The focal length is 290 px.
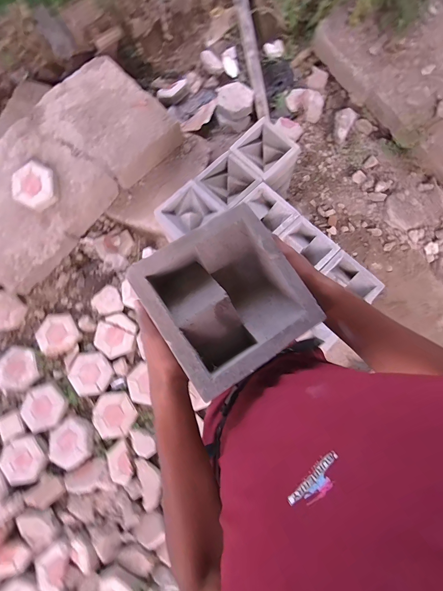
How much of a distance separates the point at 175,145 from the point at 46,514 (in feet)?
6.129

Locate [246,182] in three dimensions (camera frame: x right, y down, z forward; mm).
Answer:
(103, -451, 1175)

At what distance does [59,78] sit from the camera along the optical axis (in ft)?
5.923

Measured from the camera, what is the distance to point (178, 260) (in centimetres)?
39.9

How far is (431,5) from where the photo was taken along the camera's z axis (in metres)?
1.327

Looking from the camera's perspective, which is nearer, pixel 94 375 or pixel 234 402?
pixel 234 402

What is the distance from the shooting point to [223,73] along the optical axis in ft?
5.872

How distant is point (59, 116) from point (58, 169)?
0.935ft

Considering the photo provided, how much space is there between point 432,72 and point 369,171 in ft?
1.478

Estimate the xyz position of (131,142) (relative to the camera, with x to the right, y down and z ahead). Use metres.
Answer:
(-0.449, -0.766, 1.474)

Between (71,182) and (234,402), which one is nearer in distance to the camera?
(234,402)

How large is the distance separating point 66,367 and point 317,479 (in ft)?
5.112

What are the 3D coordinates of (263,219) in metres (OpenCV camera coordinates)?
(0.166, -0.295, 1.139)

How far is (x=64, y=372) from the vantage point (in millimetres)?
1496

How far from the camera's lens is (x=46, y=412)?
1409mm

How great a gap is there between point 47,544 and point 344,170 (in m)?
2.307

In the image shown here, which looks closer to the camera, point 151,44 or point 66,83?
point 66,83

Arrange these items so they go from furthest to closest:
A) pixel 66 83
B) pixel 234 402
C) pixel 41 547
pixel 66 83, pixel 41 547, pixel 234 402

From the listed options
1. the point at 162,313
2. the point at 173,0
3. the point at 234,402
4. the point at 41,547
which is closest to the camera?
the point at 162,313

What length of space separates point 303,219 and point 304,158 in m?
0.761

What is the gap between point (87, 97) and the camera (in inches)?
60.31

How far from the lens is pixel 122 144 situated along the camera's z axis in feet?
4.811

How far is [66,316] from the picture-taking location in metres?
1.508
